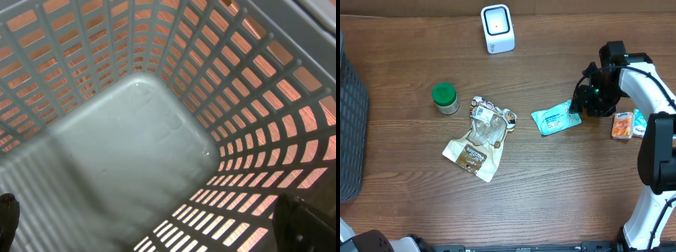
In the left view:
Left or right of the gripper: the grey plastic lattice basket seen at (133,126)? Left
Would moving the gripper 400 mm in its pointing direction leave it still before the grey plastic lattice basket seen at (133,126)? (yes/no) No
